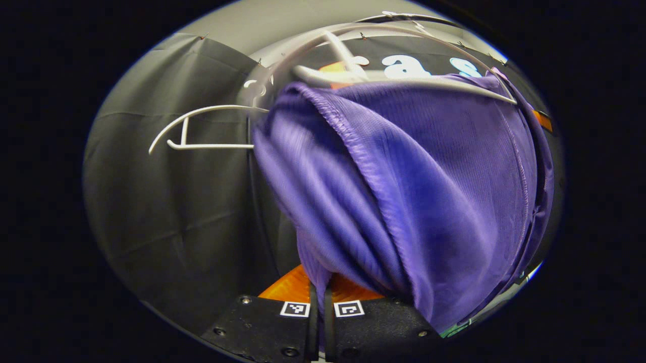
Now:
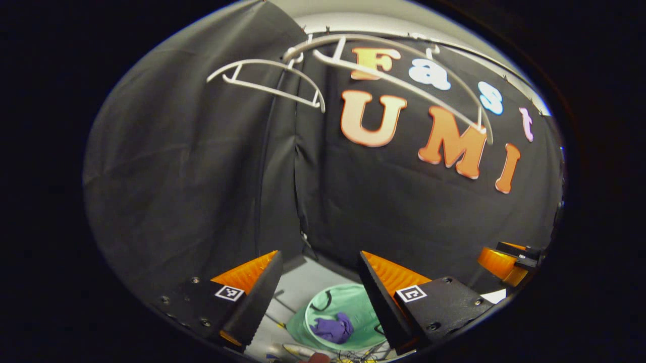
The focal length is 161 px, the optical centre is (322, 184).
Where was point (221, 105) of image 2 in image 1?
[196, 176]
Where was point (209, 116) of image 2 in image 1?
[187, 194]
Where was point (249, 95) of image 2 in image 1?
[226, 157]
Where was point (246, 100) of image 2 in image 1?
[224, 163]
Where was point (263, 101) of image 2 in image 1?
[245, 159]
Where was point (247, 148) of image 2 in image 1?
[246, 218]
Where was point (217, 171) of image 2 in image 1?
[221, 254]
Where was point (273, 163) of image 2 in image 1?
[283, 224]
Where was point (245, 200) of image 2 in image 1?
[267, 273]
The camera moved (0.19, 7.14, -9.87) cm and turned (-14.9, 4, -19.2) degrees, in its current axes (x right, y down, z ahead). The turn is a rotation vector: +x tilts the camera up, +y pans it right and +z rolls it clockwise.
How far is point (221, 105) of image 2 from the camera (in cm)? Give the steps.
In image 1: (196, 176)
Lens distortion: too large to triangulate
Estimated depth ≈ 38.8 cm
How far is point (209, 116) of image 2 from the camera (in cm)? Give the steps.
In image 1: (187, 194)
Lens distortion: too large to triangulate
Estimated depth ≈ 36.5 cm
